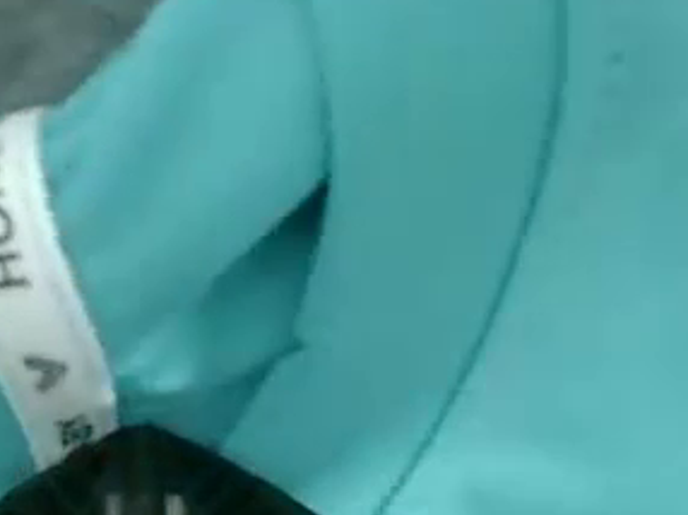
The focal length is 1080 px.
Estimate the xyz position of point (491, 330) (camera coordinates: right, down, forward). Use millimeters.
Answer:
(15, 7, 111)

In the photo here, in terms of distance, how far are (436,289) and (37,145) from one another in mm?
41

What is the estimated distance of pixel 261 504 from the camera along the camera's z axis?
11.1 cm

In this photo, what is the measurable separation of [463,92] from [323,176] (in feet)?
0.049

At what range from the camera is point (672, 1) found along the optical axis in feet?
0.337

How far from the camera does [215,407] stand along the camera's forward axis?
0.112 meters

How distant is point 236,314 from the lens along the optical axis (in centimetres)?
10.8

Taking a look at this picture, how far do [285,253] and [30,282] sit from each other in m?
0.025

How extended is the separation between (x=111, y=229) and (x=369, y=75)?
28 mm

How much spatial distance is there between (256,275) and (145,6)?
2.8 centimetres

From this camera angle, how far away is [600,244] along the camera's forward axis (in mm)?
110

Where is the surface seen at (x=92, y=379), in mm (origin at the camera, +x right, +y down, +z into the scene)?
(-25, 12, 106)

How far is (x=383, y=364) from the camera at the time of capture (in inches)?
4.38

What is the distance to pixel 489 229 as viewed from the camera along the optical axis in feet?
0.352

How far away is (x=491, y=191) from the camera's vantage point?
4.17 inches

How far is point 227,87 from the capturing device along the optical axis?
9.7cm

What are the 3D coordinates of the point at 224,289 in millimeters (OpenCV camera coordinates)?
(-12, 3, 106)

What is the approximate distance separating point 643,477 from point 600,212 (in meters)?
0.030
